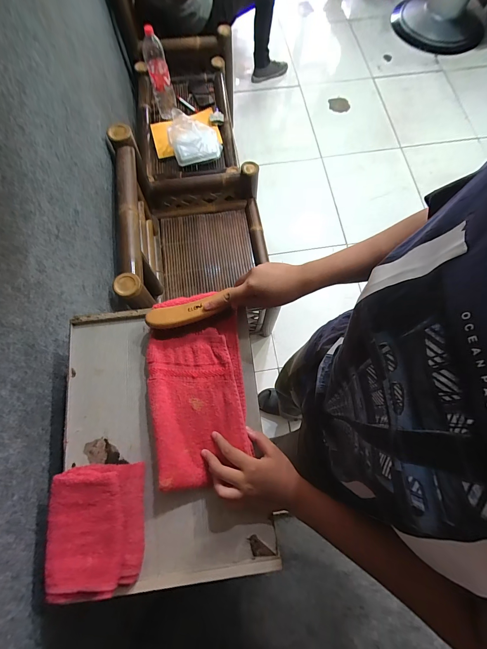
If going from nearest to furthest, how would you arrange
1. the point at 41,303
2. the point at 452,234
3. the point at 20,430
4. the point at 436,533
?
the point at 436,533 < the point at 452,234 < the point at 20,430 < the point at 41,303

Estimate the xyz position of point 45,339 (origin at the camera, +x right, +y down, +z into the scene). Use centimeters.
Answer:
(-33.5, 2.5, 49.2)

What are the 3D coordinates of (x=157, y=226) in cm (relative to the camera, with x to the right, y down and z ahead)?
(-34.4, -39.2, 116.6)

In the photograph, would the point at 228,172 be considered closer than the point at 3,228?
No

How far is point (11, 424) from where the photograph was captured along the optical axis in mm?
394

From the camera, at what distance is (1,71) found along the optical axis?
47.6 centimetres

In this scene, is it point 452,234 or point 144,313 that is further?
point 144,313

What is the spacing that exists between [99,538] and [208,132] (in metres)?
1.30

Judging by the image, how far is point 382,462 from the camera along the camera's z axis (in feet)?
0.77

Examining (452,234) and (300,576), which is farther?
(300,576)

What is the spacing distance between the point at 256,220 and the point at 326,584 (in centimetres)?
115.5

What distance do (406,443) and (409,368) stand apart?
5.5cm

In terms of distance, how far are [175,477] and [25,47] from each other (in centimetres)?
81.1

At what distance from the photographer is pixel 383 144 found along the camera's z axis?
5.414ft

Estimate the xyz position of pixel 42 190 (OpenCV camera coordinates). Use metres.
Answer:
(-0.375, -0.251, 0.544)

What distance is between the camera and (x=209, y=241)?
120.0cm

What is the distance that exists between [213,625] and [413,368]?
2.494ft

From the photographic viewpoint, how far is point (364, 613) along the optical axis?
59.1cm

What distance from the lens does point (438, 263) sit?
21.5 cm

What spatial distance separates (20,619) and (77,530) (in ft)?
0.38

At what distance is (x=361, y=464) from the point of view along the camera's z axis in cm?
27.3

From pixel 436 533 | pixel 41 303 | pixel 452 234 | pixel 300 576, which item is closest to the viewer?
pixel 436 533

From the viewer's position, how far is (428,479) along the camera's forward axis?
198 mm
